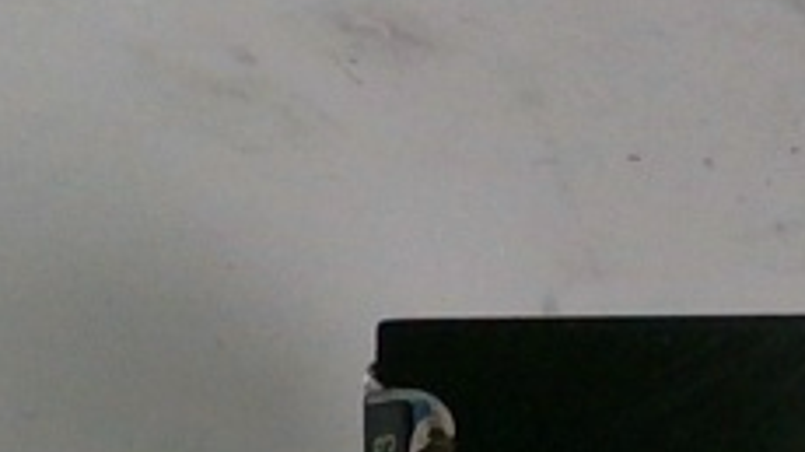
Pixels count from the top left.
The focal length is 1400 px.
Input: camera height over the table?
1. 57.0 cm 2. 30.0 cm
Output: 2
